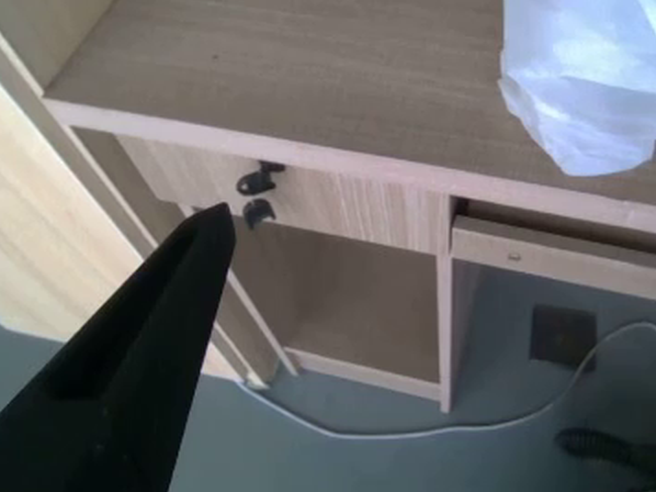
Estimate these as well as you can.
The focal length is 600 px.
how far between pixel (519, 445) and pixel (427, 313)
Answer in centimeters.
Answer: My estimate is 27.1 cm.
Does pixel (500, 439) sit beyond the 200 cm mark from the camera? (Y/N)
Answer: N
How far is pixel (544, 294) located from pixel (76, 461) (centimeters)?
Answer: They're about 111.3 cm apart.
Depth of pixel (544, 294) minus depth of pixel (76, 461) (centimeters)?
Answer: Around 101.8 cm deeper.
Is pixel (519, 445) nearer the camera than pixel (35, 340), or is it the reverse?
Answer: Pixel (519, 445) is nearer the lens.
